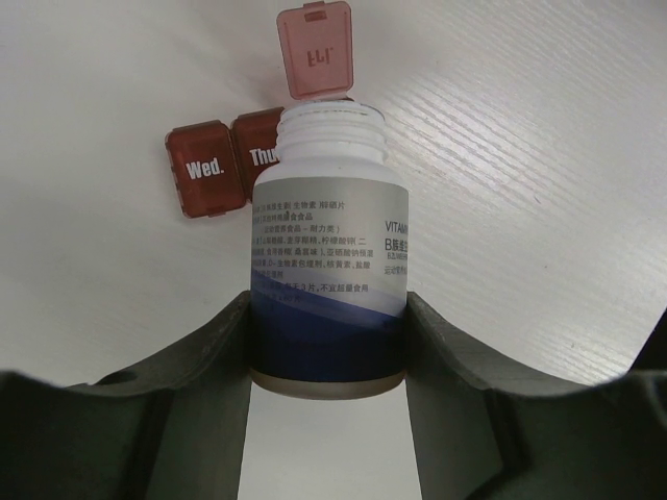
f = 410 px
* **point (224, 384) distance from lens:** 10 cm
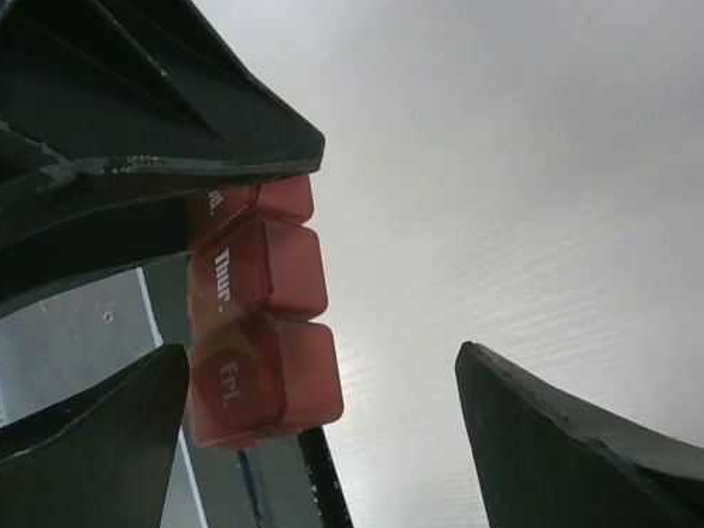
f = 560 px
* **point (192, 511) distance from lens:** 43 cm
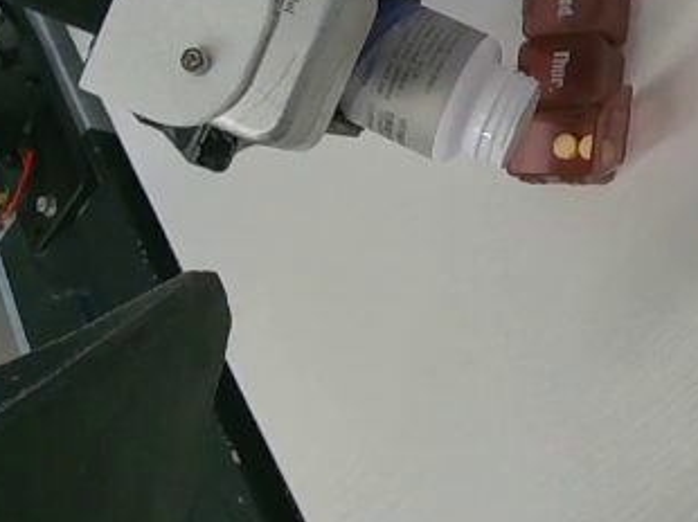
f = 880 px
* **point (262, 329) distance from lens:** 46 cm
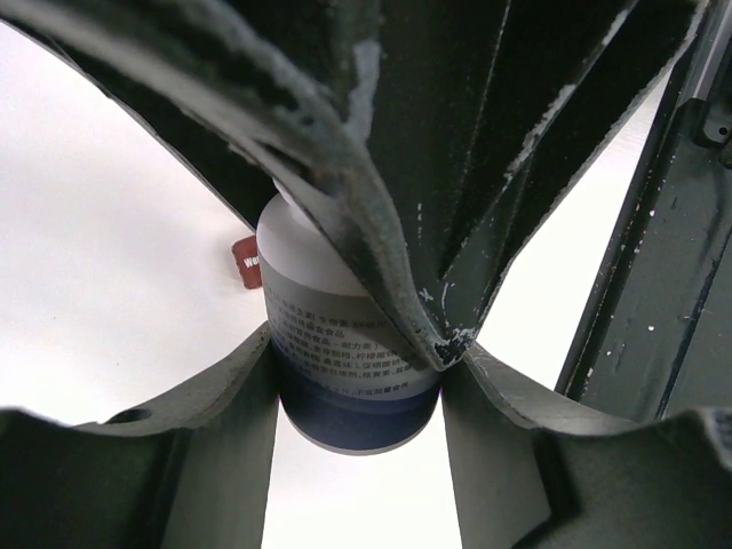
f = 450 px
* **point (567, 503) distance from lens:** 6 cm
